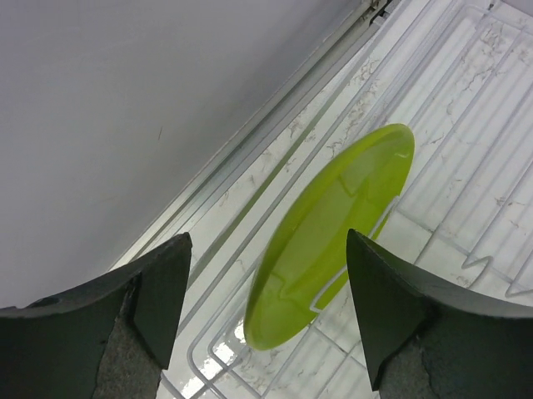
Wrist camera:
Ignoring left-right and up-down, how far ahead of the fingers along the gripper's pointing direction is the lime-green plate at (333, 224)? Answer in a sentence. The lime-green plate at (333, 224) lies ahead of the gripper tips, along the gripper axis, by 0.4 inches.
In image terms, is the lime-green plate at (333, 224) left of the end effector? no
